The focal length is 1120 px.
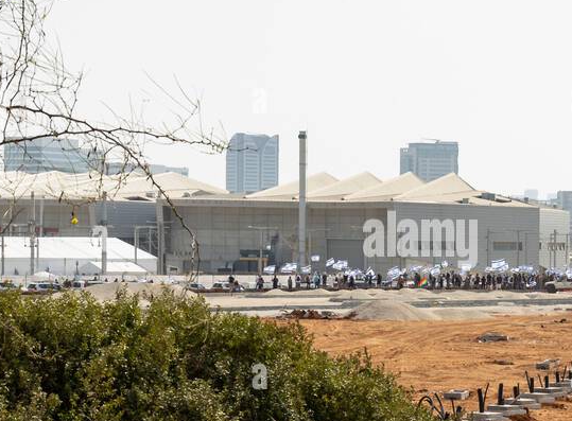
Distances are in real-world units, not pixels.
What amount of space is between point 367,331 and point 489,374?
51.6 ft

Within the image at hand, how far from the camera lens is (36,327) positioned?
31.4 ft

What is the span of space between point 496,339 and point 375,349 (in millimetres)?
7213

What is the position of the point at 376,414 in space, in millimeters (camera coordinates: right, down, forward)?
(823, 1869, 10134)

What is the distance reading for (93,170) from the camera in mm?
7202

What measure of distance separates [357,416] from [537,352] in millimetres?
35542

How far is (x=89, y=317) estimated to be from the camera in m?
9.73

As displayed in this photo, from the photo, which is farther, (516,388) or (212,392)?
(516,388)

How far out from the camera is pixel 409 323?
56112mm

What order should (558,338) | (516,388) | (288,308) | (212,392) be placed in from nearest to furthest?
(212,392) → (516,388) → (558,338) → (288,308)

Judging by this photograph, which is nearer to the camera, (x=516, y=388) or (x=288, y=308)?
(x=516, y=388)

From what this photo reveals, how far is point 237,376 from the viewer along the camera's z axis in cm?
1002

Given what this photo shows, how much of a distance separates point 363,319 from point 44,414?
50887 millimetres

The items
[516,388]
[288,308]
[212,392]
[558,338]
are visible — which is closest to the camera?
[212,392]

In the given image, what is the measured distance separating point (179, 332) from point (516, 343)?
3953cm

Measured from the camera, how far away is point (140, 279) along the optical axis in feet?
205

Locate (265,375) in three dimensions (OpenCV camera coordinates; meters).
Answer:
(-0.18, 1.49, 10.04)

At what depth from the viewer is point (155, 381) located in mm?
9568

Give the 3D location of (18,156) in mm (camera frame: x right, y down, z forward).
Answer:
(-1692, -336, 7435)

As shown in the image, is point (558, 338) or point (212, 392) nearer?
point (212, 392)

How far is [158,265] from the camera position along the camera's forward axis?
75.2 meters

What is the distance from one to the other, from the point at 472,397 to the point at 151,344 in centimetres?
2243

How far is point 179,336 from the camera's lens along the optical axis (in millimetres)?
10131
